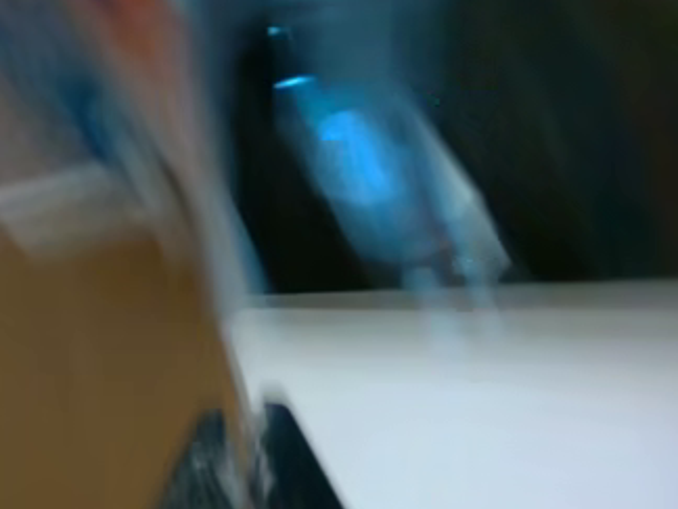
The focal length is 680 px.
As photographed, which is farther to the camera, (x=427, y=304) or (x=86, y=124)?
(x=86, y=124)

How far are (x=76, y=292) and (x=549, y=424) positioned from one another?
59.8 cm

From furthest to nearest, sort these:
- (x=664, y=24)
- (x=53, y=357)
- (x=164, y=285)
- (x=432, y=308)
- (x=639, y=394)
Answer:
(x=664, y=24)
(x=164, y=285)
(x=53, y=357)
(x=432, y=308)
(x=639, y=394)

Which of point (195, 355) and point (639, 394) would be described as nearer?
point (639, 394)

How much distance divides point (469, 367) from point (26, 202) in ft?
1.928

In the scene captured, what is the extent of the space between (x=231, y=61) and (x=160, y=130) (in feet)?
0.475

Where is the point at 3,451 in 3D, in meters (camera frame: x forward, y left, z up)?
(0.807, 0.419, -0.249)

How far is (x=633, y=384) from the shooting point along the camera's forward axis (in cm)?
53.2

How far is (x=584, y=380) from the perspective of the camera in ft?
1.841

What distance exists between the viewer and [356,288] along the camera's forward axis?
874mm

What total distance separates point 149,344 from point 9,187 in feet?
0.948

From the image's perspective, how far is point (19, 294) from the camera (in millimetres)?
832

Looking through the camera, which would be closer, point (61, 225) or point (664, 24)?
point (61, 225)

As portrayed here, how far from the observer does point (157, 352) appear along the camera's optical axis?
0.941 m

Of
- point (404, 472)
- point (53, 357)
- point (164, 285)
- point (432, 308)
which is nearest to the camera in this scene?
point (432, 308)

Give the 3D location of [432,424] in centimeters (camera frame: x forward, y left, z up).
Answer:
(70.9, -8.8, -16.7)

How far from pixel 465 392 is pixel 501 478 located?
8.0 centimetres

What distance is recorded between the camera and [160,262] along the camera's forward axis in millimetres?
953

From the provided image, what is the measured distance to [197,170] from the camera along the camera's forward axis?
1.000 metres

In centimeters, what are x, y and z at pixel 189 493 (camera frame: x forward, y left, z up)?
(7.3, 1.6, -2.6)

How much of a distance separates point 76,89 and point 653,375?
0.760 meters

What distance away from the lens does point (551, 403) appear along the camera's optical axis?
1.937ft

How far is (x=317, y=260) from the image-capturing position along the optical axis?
92.2 centimetres
